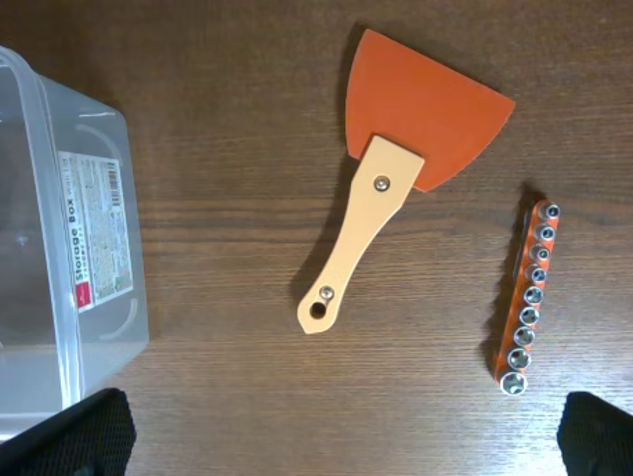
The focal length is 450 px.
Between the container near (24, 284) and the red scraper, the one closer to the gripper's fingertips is the red scraper.
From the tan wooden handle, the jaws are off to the left as seen in the photo.
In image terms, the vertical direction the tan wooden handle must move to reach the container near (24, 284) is down.
